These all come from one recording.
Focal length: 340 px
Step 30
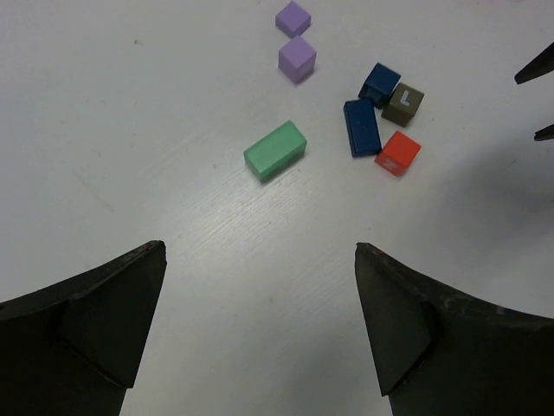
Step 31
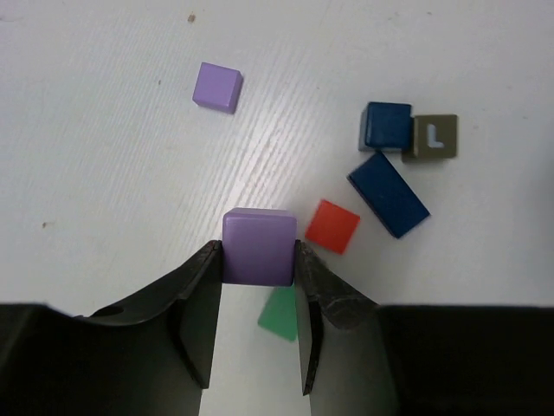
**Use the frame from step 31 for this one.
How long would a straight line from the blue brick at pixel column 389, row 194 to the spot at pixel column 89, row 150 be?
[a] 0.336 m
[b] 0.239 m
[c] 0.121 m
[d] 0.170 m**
[b]

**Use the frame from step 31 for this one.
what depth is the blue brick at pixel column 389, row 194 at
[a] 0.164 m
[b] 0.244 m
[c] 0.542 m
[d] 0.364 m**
[b]

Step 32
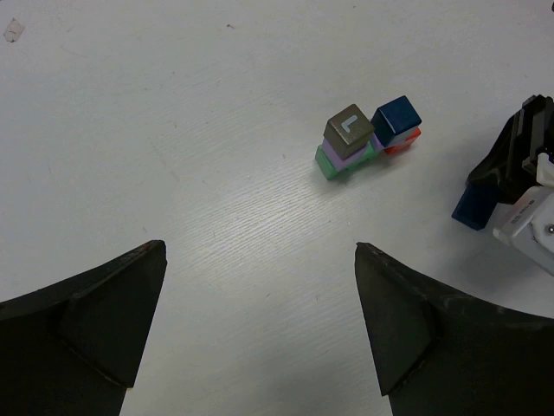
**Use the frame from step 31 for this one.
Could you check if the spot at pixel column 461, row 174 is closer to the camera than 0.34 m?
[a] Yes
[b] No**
[a]

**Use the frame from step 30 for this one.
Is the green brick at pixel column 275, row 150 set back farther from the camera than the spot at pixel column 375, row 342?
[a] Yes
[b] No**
[a]

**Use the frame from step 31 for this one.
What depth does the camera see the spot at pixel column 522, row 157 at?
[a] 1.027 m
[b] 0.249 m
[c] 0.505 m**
[b]

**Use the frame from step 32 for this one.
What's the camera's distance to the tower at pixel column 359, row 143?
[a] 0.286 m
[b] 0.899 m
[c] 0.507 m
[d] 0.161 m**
[a]

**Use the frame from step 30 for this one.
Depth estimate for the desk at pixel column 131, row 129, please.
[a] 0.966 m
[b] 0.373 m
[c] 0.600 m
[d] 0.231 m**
[b]

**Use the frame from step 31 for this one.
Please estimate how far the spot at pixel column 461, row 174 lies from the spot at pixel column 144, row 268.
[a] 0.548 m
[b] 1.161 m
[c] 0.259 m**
[c]

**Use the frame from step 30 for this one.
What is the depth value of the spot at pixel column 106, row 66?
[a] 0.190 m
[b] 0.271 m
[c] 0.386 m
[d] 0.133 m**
[c]

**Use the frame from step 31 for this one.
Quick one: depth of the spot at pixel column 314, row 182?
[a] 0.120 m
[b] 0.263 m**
[b]

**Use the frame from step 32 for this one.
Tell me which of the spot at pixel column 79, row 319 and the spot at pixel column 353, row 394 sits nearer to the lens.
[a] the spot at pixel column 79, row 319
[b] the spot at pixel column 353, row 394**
[a]

